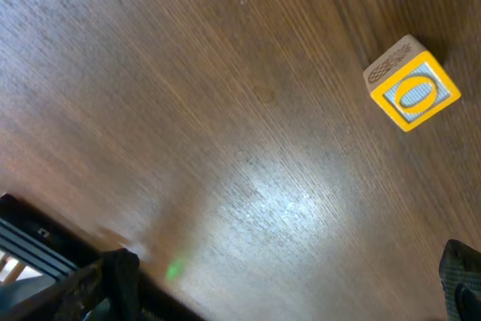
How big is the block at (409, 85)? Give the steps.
Real span ≈ 3.9 cm
Edges: (384, 53), (433, 115)
Apparent span = √((433 - 384)² + (115 - 53)²) = 79 px
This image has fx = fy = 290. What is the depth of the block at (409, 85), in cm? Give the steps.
Distance from the camera = focal length · real span / apparent span = 290 · 3.9 / 79 = 14.3 cm
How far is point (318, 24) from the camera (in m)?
0.149
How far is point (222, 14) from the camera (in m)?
0.152
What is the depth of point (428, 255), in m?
0.247
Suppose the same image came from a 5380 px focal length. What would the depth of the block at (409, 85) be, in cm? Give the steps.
Distance from the camera = focal length · real span / apparent span = 5380 · 3.9 / 79 = 265.6 cm
